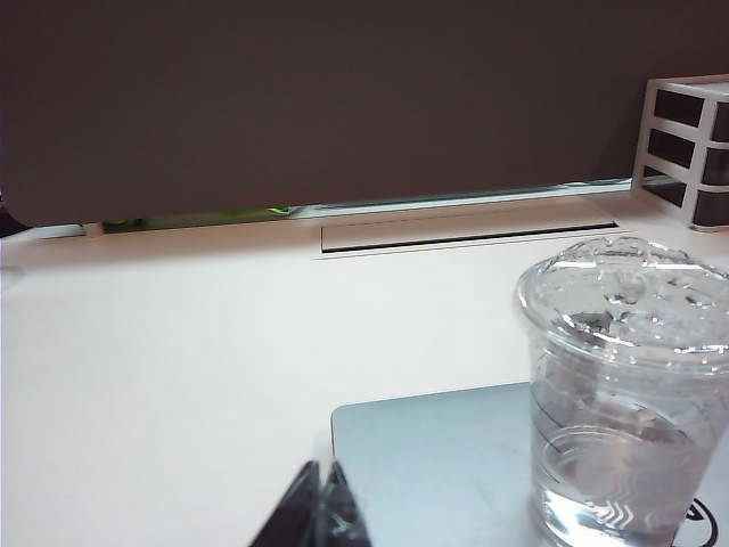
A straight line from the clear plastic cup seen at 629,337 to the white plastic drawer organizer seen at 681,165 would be 22.1 inches long.
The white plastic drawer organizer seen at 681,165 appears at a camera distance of 25.1 inches.
